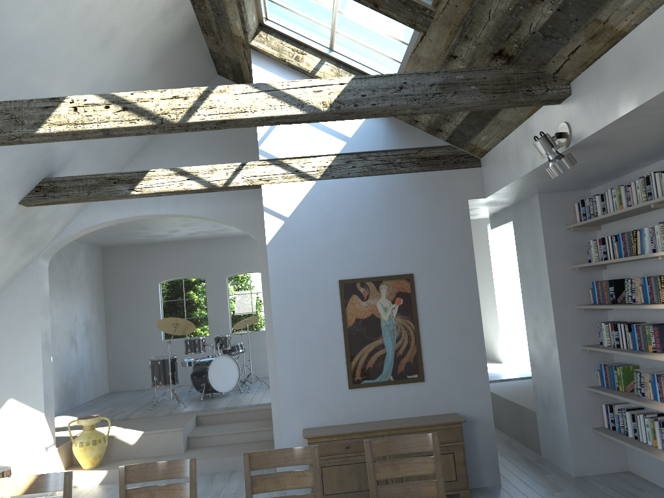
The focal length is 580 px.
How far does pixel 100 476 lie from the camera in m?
6.77

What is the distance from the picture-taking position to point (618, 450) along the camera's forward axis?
5.57 meters

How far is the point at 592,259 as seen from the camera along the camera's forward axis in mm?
5554

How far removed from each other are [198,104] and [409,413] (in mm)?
3477

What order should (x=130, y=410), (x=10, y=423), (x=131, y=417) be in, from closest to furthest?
(x=10, y=423) → (x=131, y=417) → (x=130, y=410)

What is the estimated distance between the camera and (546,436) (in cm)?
610

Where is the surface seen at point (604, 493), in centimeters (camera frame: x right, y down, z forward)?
(238, 214, 502)

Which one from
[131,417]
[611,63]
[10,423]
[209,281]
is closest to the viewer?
[611,63]

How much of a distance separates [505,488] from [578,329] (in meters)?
1.69

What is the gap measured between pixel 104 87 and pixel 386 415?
13.3 ft

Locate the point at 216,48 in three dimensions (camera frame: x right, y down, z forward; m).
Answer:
(-1.26, -2.17, 6.25)

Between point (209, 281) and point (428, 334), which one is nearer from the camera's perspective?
point (428, 334)

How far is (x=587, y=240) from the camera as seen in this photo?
576cm

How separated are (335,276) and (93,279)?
7371 mm

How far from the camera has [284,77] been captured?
5788mm

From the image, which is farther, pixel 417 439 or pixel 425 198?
pixel 425 198

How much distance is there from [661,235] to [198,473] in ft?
18.1

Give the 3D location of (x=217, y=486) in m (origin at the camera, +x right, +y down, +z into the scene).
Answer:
(-1.25, 2.60, 6.30)

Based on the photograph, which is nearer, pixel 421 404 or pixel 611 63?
pixel 611 63

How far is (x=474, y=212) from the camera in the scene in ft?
22.0

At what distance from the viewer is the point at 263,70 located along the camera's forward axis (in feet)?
19.0

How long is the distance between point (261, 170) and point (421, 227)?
5.53 ft

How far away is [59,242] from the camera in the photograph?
22.4ft
